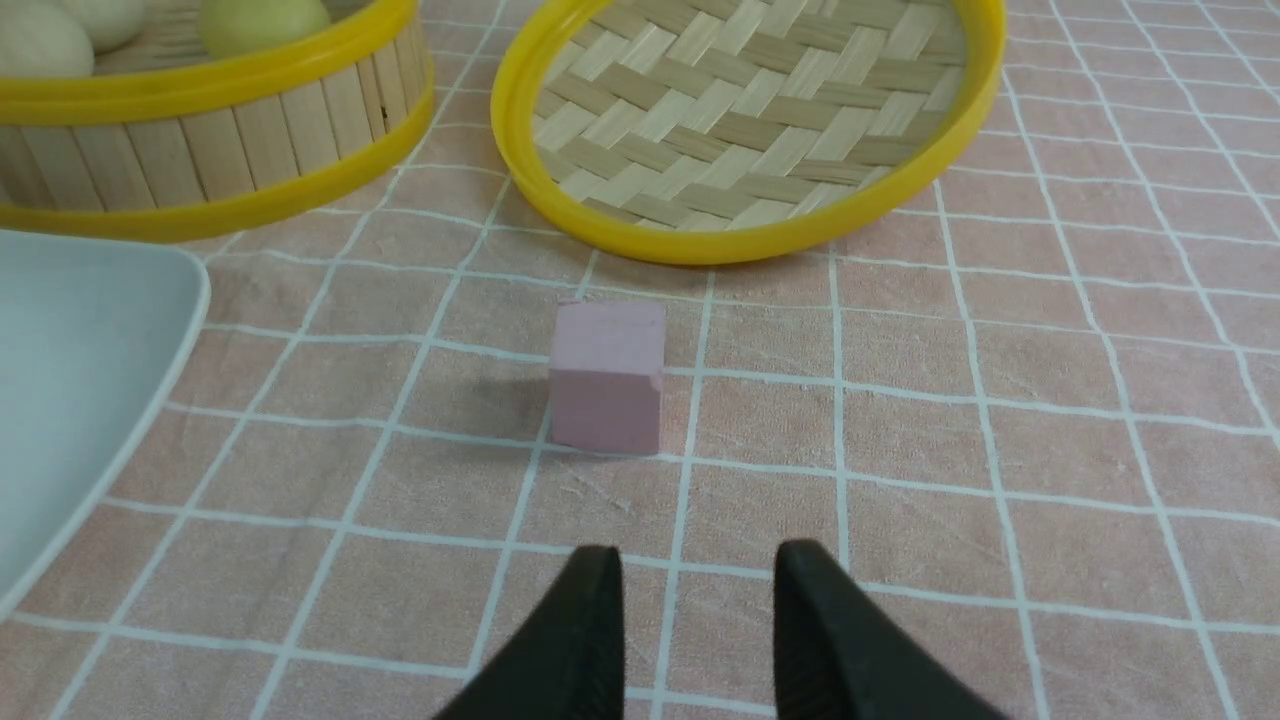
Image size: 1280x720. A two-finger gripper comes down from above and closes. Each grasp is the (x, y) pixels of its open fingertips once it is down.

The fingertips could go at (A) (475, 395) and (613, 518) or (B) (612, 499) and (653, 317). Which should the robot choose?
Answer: B

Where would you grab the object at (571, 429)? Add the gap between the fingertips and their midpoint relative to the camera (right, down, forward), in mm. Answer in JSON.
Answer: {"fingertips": [[523, 397], [696, 399]], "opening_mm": 56, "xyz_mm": [-16, 7, 291]}

